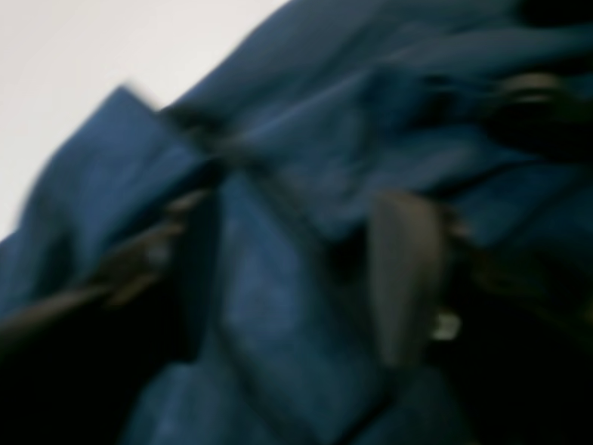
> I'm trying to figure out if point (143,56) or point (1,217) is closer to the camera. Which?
Point (1,217), by the look of it.
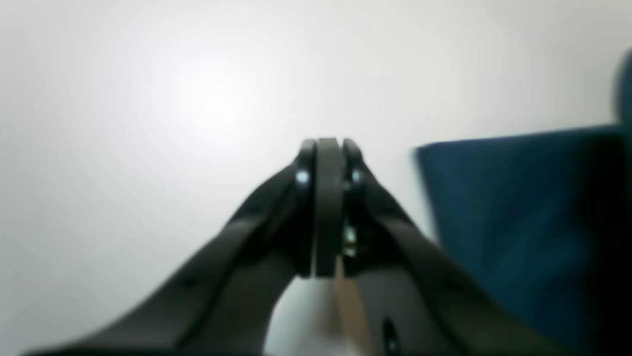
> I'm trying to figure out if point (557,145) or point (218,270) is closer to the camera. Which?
Point (218,270), by the look of it.
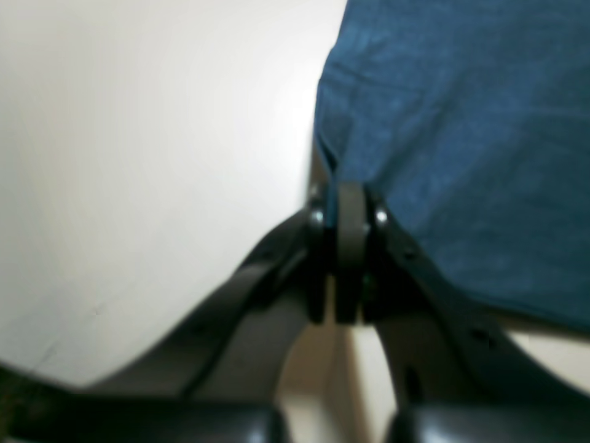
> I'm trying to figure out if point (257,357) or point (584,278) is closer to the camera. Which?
Point (257,357), by the look of it.
